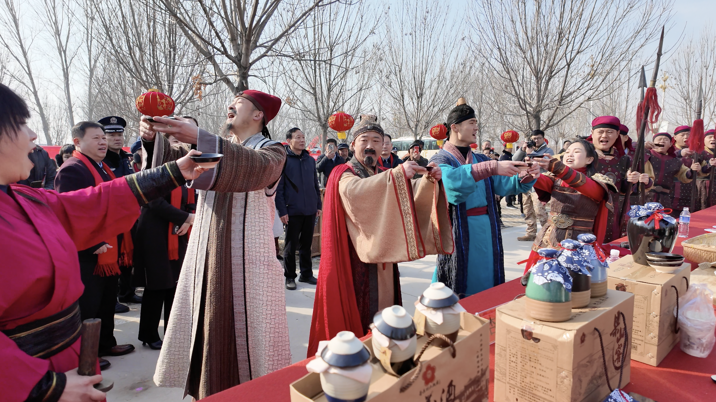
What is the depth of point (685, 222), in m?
3.250
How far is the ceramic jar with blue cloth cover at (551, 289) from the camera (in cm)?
108.7
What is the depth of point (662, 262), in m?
1.550
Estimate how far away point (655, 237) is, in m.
1.758
